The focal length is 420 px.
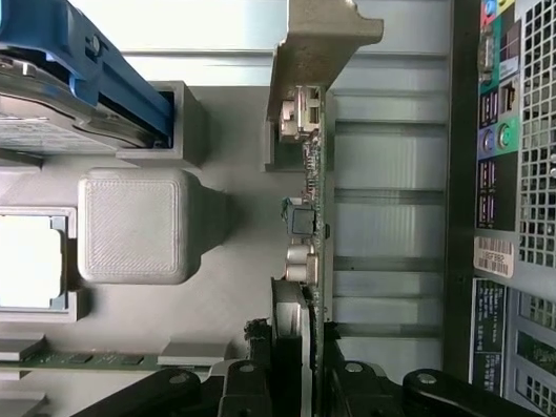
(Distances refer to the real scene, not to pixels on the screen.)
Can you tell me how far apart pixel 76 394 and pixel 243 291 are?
11.8 cm

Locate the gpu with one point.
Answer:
(314, 186)

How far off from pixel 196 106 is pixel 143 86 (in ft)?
0.185

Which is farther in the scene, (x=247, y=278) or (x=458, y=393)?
(x=247, y=278)

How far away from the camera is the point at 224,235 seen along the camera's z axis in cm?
23.8

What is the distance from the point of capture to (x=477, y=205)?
22.6 cm

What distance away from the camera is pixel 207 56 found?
24.6cm

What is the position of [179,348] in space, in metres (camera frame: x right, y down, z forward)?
(-0.056, 0.079, 0.231)

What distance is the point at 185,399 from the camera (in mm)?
95

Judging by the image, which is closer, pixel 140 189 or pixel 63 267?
pixel 140 189

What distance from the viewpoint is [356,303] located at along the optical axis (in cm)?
24.6

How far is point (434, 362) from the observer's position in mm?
244

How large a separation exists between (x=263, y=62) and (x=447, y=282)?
16.4cm

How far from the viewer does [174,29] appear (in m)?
0.246

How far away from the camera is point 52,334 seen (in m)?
0.239

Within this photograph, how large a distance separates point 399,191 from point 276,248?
0.079 metres

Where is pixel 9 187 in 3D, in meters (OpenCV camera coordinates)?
(-0.158, -0.012, 0.239)

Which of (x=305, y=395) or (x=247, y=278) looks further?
(x=247, y=278)
